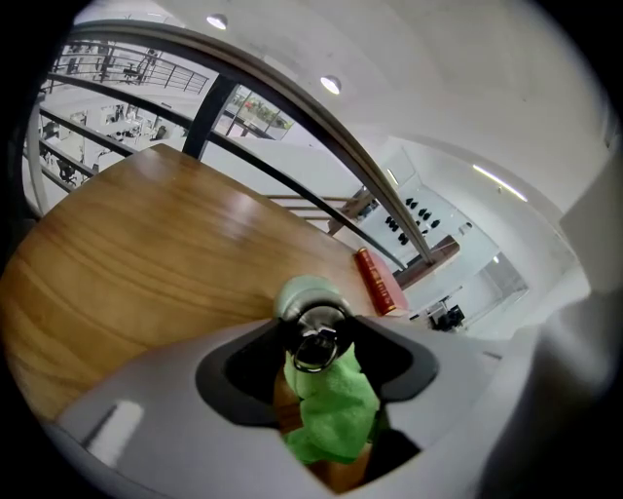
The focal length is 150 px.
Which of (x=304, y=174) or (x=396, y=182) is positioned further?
(x=396, y=182)

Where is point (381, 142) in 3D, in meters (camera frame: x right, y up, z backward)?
(1.365, 2.150, -2.478)

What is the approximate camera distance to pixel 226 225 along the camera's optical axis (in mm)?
233

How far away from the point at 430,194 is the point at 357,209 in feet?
7.957

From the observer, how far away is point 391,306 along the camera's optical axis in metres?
0.404

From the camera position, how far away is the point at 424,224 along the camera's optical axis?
2.921 meters

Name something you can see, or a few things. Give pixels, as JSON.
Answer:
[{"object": "cloth", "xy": [331, 410]}]

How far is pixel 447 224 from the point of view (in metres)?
2.502

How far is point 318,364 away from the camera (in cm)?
8.0

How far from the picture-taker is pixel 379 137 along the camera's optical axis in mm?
2553

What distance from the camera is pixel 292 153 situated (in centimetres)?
166.6

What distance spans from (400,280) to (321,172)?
164.8cm

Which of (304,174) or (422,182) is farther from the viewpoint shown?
(422,182)

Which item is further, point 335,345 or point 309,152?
point 309,152

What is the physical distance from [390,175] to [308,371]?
13.056ft

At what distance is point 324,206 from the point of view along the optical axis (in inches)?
22.00

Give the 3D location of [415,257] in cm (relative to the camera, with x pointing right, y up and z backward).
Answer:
(79.6, -8.4, -102.5)

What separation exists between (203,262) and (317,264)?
0.795 ft
